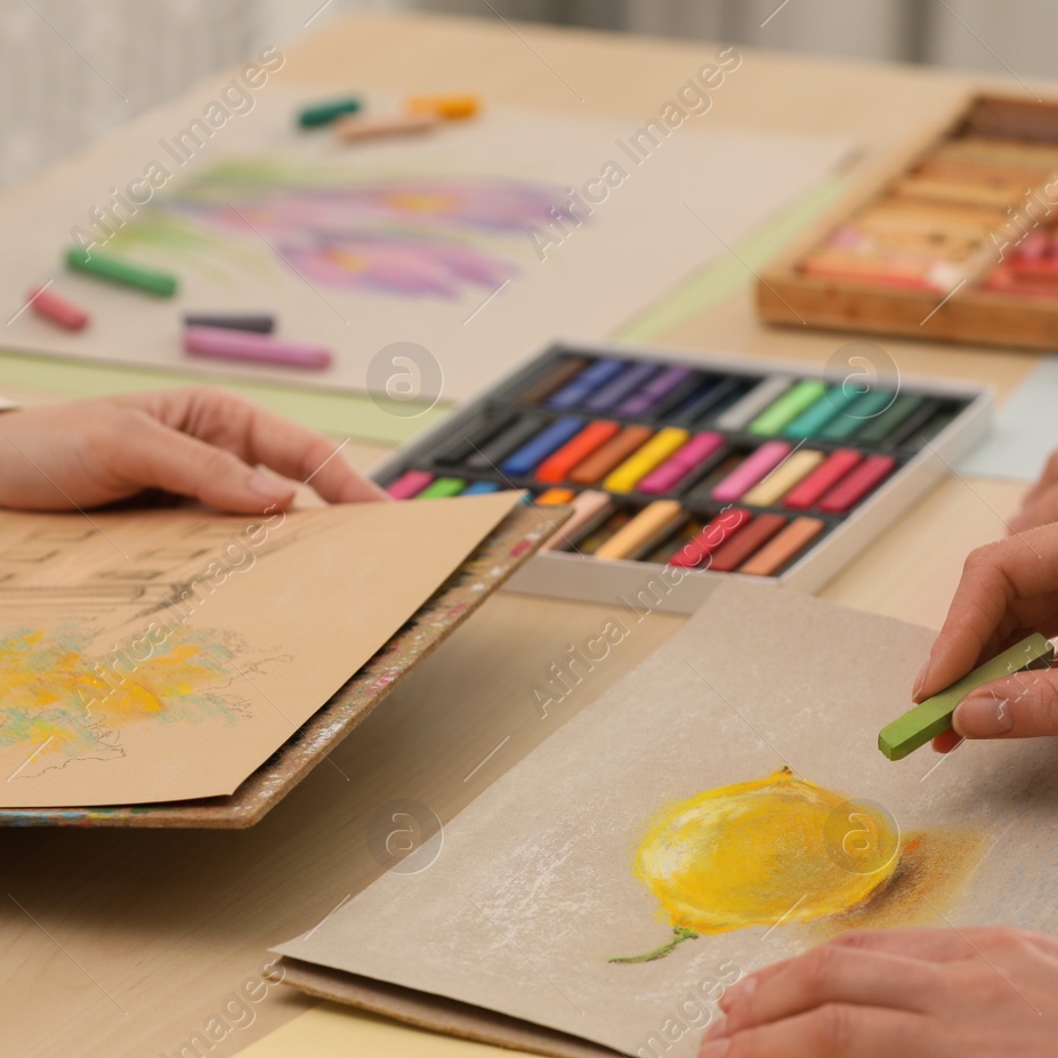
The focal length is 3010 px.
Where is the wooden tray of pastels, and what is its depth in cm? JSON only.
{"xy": [1040, 225], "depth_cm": 120.8}
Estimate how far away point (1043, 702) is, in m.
0.809
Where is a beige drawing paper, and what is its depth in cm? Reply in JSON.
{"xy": [353, 237], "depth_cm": 124.3}
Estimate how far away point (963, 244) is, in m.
1.194
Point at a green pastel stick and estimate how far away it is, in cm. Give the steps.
Position in the image: (952, 696)
Edges: (880, 749), (1047, 639)
Apparent size = sqrt((1047 - 880)**2 + (749 - 639)**2) = 200 px
Actual size ~ 5.4 cm
Distance from the camera = focal length * actual size / apparent size = 3010 * 5.4 / 200 = 81.3 cm
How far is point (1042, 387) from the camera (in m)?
1.115
